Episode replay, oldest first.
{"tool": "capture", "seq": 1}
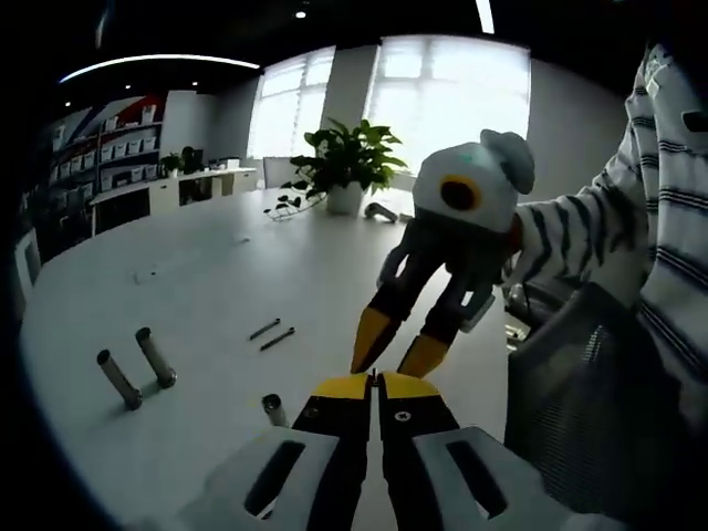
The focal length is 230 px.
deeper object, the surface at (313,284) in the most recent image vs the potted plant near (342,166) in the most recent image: potted plant near (342,166) in the most recent image
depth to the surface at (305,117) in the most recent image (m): 2.744
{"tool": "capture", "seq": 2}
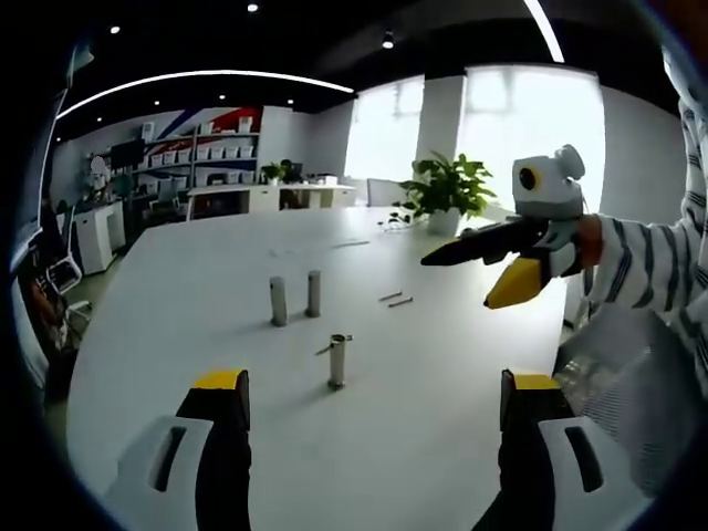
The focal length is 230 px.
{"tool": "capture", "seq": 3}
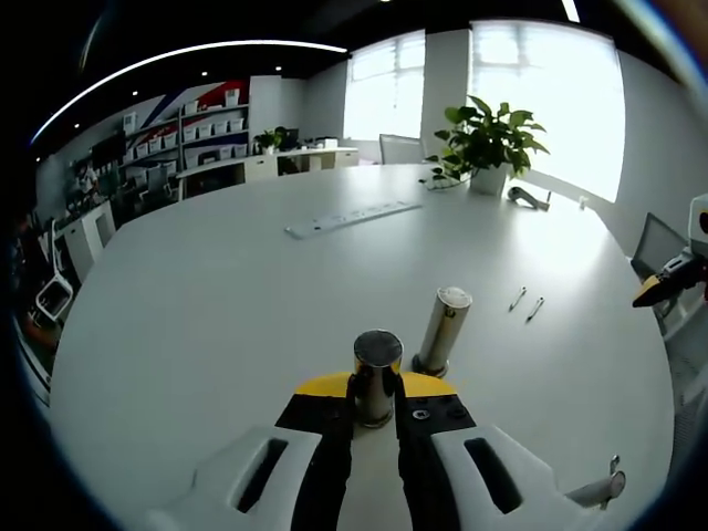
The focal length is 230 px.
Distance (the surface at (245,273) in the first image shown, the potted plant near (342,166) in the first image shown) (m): 0.530
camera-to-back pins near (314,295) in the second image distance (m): 0.319
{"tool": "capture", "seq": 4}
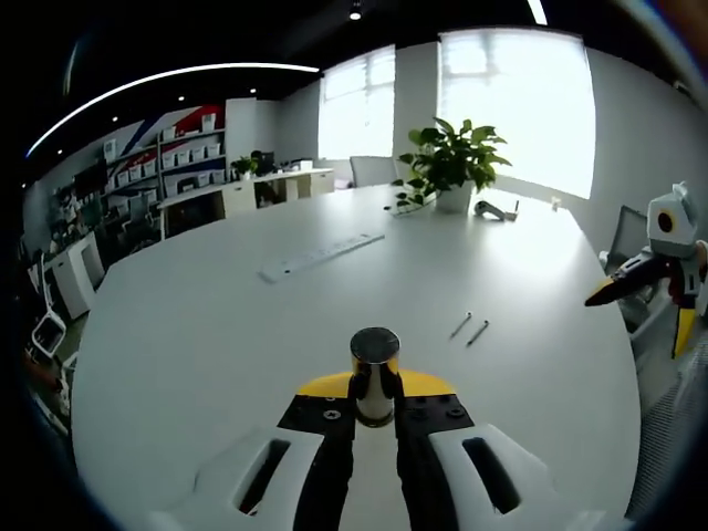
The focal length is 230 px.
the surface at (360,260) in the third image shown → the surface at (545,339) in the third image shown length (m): 0.225
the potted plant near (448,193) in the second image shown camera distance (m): 0.878
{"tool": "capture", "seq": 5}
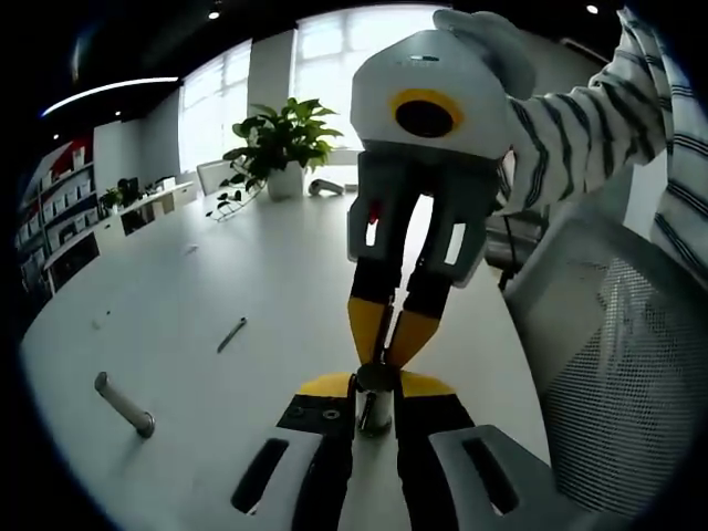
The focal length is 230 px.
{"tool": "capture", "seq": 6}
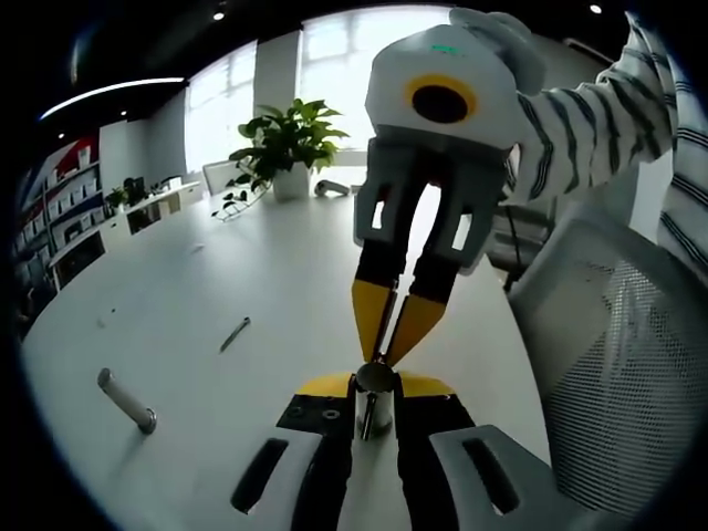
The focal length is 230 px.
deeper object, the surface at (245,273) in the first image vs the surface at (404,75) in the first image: surface at (404,75) in the first image
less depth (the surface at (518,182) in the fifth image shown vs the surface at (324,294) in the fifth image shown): surface at (518,182) in the fifth image shown
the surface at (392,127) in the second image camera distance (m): 3.267
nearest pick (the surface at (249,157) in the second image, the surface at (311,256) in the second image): surface at (311,256) in the second image
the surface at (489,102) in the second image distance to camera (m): 1.967
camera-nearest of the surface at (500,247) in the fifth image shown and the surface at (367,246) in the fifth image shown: surface at (367,246) in the fifth image shown
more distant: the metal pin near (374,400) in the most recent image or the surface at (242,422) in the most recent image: surface at (242,422) in the most recent image
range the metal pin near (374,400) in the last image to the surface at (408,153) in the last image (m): 0.136
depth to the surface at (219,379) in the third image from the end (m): 0.191
